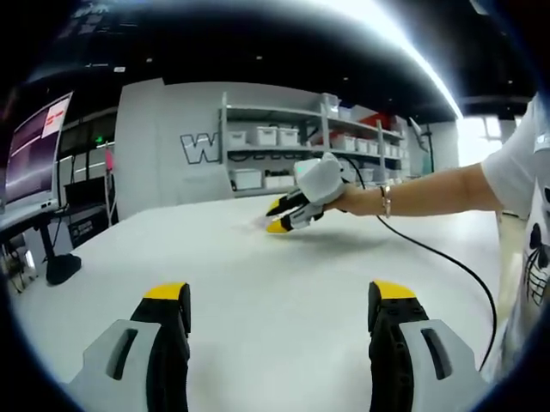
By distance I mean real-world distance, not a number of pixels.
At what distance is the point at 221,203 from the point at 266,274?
2.585 ft

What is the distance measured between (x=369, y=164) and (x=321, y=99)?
1774 millimetres

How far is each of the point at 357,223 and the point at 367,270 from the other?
0.828 feet

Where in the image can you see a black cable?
[453,261]

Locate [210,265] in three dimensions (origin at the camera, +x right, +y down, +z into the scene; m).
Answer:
(-0.105, 0.088, 0.252)

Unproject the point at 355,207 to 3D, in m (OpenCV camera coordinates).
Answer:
(0.137, -0.001, 0.309)

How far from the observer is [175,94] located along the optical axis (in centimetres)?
226.1

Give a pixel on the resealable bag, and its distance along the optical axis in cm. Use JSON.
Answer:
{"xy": [259, 223], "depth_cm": 47.0}

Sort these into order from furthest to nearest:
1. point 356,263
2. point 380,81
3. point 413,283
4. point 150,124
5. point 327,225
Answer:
1. point 380,81
2. point 150,124
3. point 327,225
4. point 356,263
5. point 413,283

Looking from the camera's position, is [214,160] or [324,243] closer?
[324,243]

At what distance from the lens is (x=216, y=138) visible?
108.41 inches

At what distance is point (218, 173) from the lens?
1.416 m

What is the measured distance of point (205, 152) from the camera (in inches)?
106.27

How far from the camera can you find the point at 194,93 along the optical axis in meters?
2.422

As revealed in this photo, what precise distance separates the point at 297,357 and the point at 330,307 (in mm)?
67

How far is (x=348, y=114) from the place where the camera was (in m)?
3.155

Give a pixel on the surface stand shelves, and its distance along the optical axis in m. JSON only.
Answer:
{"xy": [284, 159], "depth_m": 3.214}

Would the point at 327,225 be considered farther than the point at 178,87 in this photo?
No

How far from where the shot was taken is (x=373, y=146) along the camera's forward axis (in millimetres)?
3354

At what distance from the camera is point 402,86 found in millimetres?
2727
